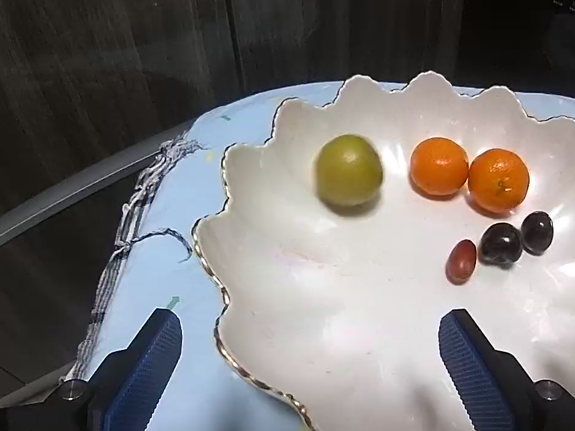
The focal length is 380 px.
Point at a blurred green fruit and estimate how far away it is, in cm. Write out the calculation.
Position in the image: (348, 169)
Opposite edges: (313, 174), (383, 174)
Size in the image = 383 - 313 = 70 px
True size ≈ 4.6 cm
Depth = focal length × true size / size in the image = 380 × 4.6 / 70 = 25.0 cm
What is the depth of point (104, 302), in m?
0.23
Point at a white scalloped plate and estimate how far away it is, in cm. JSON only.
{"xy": [345, 348], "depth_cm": 19.6}
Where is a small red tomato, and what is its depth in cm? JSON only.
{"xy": [460, 262], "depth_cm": 21.7}
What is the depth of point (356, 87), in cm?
27.9
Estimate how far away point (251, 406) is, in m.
0.18
